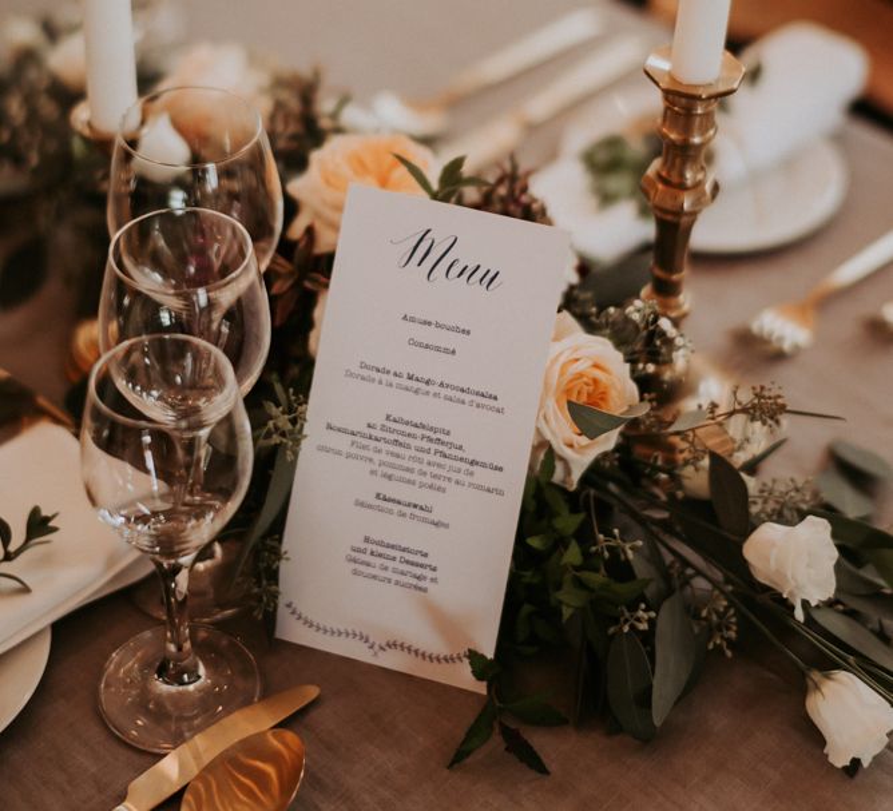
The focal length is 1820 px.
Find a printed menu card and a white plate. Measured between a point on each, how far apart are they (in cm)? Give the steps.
Printed menu card: pixel (417, 434), depth ≈ 81.4 cm
White plate: pixel (737, 207), depth ≈ 107.9 cm
Difference in the image plane ≈ 22.6 cm
Depth difference = 107.9 - 81.4 = 26.5 cm
Distance = sqrt(difference in the image plane^2 + depth difference^2) = sqrt(22.6^2 + 26.5^2) = 34.8 cm
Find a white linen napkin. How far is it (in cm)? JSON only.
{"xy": [742, 139], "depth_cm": 107.6}
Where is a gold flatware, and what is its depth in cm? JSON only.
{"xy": [489, 72], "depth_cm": 118.3}
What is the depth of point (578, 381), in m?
0.809
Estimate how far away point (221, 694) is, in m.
0.820
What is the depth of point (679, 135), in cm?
84.0
